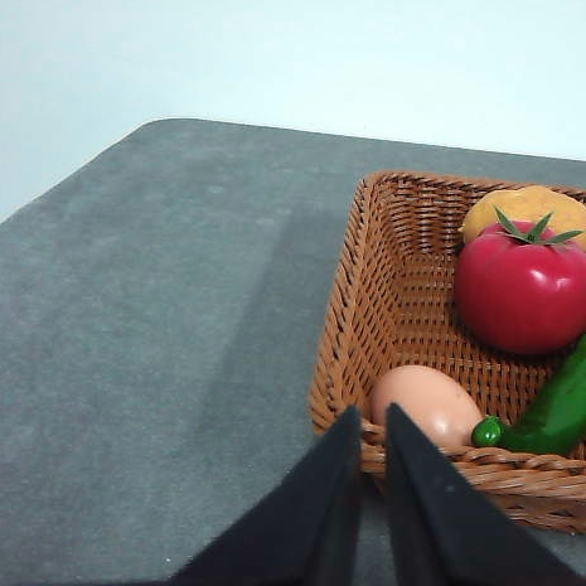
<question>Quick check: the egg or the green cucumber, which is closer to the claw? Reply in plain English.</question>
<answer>Of the egg and the green cucumber, the manipulator's fingertips sit nearer to the egg.</answer>
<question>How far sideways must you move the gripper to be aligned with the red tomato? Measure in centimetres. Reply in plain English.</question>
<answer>Lining my fingers up with the red tomato takes a sideways move of 8.2 cm to the right.</answer>
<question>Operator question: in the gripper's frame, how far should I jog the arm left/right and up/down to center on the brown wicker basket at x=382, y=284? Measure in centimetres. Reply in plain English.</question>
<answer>The alignment correction needed for the brown wicker basket at x=382, y=284 in the gripper's own frame is 0.4 cm to the right and 5.2 cm down.</answer>
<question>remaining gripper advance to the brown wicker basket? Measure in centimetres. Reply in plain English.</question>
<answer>Only counting the approach direction, the brown wicker basket is forward of the fingertip plane by 22.3 cm.</answer>
